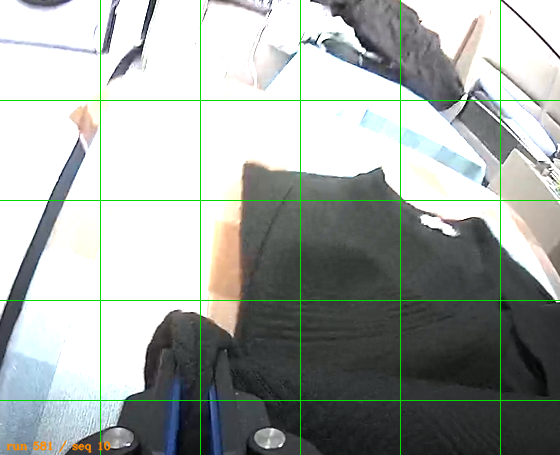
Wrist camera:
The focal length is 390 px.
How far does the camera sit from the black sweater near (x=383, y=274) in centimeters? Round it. About 28 cm from the camera.
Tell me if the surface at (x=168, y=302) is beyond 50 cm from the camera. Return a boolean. False
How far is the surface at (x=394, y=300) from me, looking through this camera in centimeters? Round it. That's 26 cm.
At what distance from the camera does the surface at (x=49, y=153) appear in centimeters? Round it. 106 cm.
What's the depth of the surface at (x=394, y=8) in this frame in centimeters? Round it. 178 cm or so.
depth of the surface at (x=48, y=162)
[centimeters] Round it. Somewhere near 103 cm.
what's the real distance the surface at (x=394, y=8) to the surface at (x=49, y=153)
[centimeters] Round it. About 180 cm.
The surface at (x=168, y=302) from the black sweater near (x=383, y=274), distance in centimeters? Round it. It's about 16 cm.
